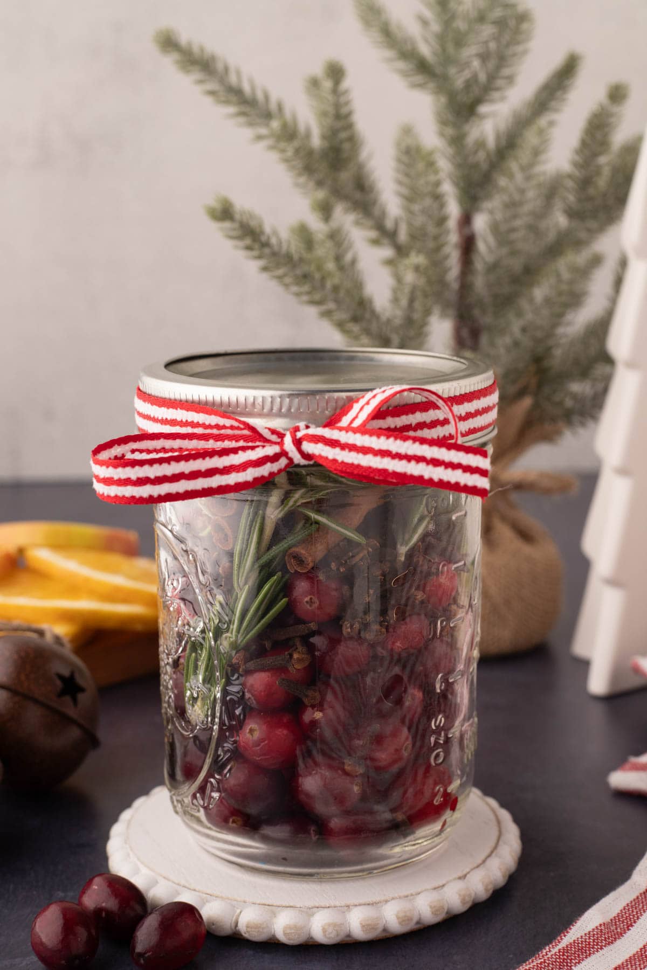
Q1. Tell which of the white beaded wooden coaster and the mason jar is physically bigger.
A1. mason jar

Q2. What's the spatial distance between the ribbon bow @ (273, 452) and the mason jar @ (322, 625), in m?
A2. 0.044

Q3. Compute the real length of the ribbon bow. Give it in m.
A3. 0.094

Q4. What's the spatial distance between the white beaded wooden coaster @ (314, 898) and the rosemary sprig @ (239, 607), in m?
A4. 0.075

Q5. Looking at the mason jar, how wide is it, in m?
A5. 0.077

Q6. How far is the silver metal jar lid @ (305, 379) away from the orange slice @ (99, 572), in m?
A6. 0.163

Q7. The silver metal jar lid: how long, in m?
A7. 0.091

